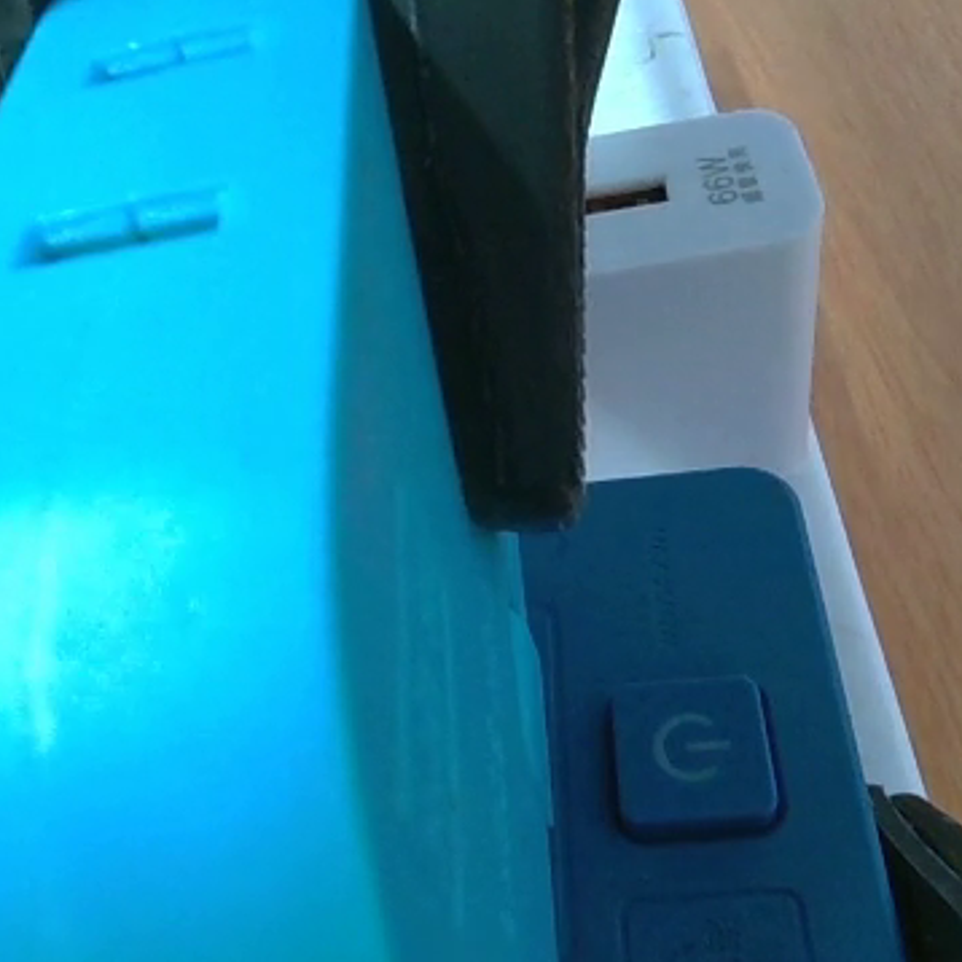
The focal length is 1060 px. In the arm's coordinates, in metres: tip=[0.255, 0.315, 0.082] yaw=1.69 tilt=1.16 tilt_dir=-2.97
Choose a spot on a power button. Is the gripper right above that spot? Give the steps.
Power button: at (694, 761)
Going straight down, the gripper lands at: (507, 855)
Gap right in the picture ~ 0.016 m
Gap up in the picture ~ -0.001 m
Picture right, in the arm's axes = (cos(yaw), sin(yaw)) = (cos(1.69), sin(1.69)) = (-0.119, 0.993)
Picture up, in the arm's axes = (-sin(yaw), cos(yaw)) = (-0.993, -0.119)
Move = gap right * picture right + gap up * picture up = 0.016 * (-0.119, 0.993) + (-0.001) * (-0.993, -0.119) = (-0.001, 0.016) m
Goal = tip + move = (0.255, 0.315) + (-0.001, 0.016) = (0.254, 0.331) m
Length of the move = sqrt((-0.001)**2 + 0.016**2) = 0.016 m
Lined up (within 0.02 m)? 0.016 < 0.02, so yes
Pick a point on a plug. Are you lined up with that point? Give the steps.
Plug: at (135, 624)
Going straight down, the gripper lands at: (507, 855)
Gap right in the picture ~ -0.002 m
Gap up in the picture ~ -0.020 m (as if seen from straight overhead; perspective puts the point's pixel above the landing spot)
Picture right, in the arm's axes = (cos(yaw), sin(yaw)) = (cos(1.69), sin(1.69)) = (-0.119, 0.993)
Picture up, in the arm's axes = (-sin(yaw), cos(yaw)) = (-0.993, -0.119)
Move = gap right * picture right + gap up * picture up = -0.002 * (-0.119, 0.993) + (-0.020) * (-0.993, -0.119) = (0.020, 0.000) m
Goal = tip + move = (0.255, 0.315) + (0.020, 0.000) = (0.275, 0.315) m
Length of the move = sqrt(0.020**2 + 0.000**2) = 0.02000 m
Lined up (within 0.02 m)? 0.02000 >= 0.02, so no
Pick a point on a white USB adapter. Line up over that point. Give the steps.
White USB adapter: at (702, 248)
Going straight down, the gripper lands at: (507, 855)
Gap right in the picture ~ 0.026 m
Gap up in the picture ~ 0.070 m
Picture right, in the arm's axes = (cos(yaw), sin(yaw)) = (cos(1.69), sin(1.69)) = (-0.119, 0.993)
Picture up, in the arm's axes = (-sin(yaw), cos(yaw)) = (-0.993, -0.119)
Move = gap right * picture right + gap up * picture up = 0.026 * (-0.119, 0.993) + 0.070 * (-0.993, -0.119) = (-0.073, 0.017) m
Goal = tip + move = (0.255, 0.315) + (-0.073, 0.017) = (0.182, 0.332) m
Length of the move = sqrt((-0.073)**2 + 0.017**2) = 0.075 m
Lined up before moving (within 0.02 m)? 0.075 >= 0.02, so no
